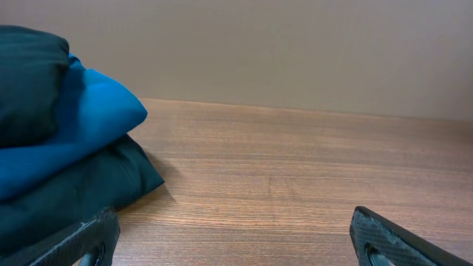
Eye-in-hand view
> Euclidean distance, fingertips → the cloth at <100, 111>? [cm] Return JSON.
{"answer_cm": 25.3}
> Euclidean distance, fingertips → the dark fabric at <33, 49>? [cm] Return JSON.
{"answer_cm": 30.0}
